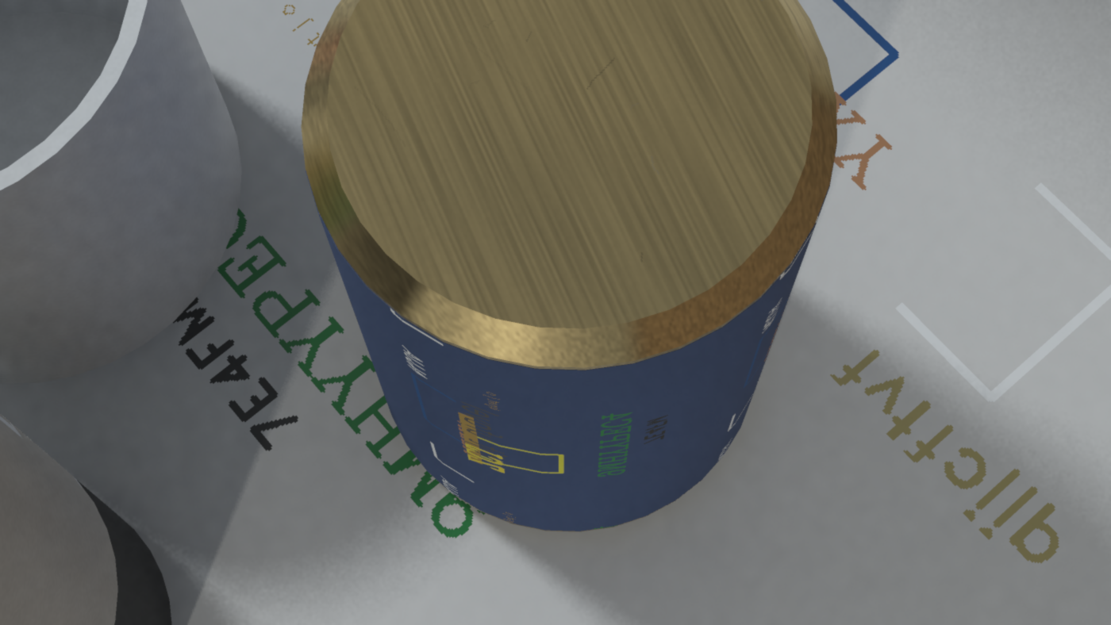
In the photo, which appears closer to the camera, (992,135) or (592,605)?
(592,605)

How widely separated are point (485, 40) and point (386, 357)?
54 mm

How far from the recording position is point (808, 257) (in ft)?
1.094

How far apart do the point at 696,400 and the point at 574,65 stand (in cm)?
5.5

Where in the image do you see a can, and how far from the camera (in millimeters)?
[569,231], 217 millimeters

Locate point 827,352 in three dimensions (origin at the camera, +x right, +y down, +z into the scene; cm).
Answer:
(5.4, 0.8, 32.7)

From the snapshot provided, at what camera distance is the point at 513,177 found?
0.720 feet

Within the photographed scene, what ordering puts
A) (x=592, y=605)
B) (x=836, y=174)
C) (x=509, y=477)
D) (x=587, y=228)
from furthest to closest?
1. (x=836, y=174)
2. (x=592, y=605)
3. (x=509, y=477)
4. (x=587, y=228)

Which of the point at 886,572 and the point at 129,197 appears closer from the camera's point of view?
the point at 129,197

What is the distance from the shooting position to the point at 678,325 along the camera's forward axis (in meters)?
0.214

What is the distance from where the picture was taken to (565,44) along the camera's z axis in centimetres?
22.6

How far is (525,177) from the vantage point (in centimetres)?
22.0

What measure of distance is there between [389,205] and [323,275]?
118 mm

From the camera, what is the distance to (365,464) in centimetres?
32.0

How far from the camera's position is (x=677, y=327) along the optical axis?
21.4 cm

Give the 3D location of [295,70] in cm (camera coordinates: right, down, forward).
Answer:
(-5.5, -5.1, 34.9)

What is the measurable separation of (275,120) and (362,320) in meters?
0.109

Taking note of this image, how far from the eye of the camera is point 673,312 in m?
0.213
